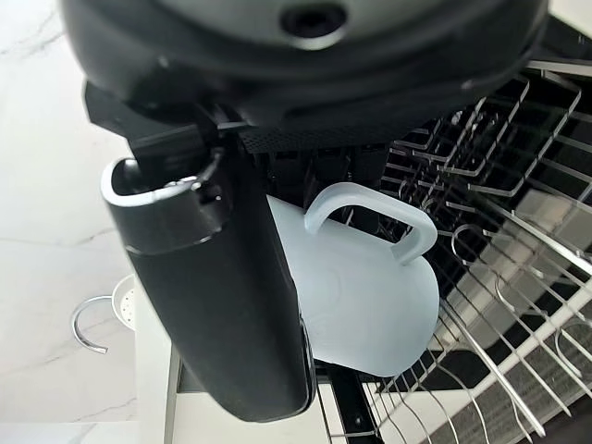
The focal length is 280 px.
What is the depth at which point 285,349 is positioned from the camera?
7.9 centimetres

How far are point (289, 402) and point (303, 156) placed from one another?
9.6cm

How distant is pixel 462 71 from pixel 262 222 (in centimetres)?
4.8

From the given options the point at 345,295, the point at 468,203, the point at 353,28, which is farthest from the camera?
the point at 468,203

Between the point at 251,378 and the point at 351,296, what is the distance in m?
0.065

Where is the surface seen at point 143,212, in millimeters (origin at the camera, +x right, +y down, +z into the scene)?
(-30, -4, 55)

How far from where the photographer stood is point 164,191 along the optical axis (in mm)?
55

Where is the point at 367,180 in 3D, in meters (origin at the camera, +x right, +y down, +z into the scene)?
(0.037, -0.025, 0.139)

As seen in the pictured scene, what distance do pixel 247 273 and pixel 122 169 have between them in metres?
0.035

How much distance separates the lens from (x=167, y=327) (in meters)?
0.070

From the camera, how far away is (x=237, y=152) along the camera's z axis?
0.200 ft

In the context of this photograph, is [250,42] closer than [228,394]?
Yes

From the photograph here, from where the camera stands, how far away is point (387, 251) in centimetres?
13.9

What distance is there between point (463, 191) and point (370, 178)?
0.226m

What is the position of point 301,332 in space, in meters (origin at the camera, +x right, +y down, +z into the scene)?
(0.002, 0.032, 0.089)

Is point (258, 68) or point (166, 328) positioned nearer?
point (258, 68)

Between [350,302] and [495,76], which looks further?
[350,302]

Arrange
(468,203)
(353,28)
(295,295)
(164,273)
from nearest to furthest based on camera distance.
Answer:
1. (353,28)
2. (164,273)
3. (295,295)
4. (468,203)

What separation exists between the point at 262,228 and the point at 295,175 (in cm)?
7.2

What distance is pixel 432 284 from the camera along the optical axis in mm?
148

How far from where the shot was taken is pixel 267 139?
0.274 ft

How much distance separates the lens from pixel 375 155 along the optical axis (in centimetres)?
12.6

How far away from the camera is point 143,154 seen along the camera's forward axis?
0.056 metres
